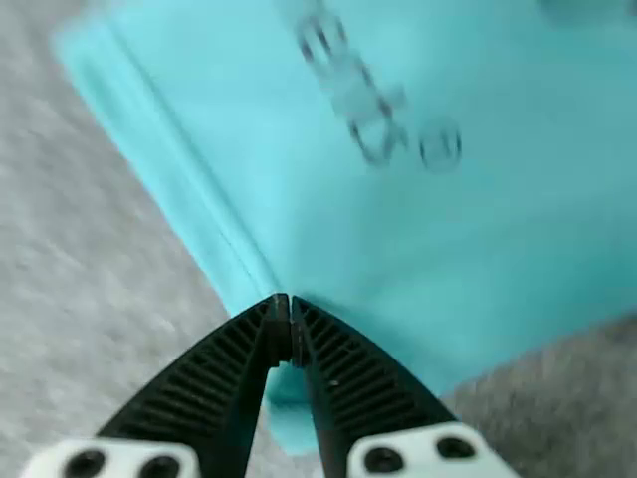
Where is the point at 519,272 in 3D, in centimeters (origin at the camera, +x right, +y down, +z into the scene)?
(6.2, 1.1, 13.3)

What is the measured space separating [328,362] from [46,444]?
13.6cm

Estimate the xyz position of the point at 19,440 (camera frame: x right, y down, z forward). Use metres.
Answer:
(-0.109, 0.079, 0.172)

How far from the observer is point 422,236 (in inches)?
5.27

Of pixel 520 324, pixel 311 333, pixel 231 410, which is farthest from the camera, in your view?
pixel 520 324

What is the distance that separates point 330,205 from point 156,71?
0.067 metres

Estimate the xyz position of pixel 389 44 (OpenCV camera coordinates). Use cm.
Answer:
(2.3, -5.4, 12.9)

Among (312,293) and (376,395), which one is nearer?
(376,395)

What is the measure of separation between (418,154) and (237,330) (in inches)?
2.78

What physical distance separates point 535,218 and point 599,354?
0.053 m

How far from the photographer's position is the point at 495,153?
128 millimetres

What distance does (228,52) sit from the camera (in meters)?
0.135

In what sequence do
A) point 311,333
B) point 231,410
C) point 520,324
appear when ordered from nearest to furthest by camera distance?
point 231,410 → point 311,333 → point 520,324

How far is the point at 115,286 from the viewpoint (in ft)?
0.501

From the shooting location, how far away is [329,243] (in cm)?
13.7

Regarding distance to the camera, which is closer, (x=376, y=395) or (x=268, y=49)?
(x=376, y=395)

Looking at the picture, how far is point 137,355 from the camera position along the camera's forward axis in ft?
0.518

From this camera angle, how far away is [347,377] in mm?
94

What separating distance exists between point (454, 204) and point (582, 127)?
39mm

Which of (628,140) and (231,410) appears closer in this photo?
(231,410)

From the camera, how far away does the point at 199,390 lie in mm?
91

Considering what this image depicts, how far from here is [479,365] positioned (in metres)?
0.141

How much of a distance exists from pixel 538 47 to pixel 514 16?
11mm
